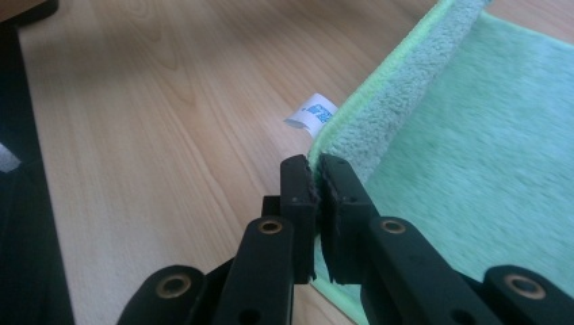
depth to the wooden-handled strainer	Wooden-handled strainer not found.
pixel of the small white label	310,113
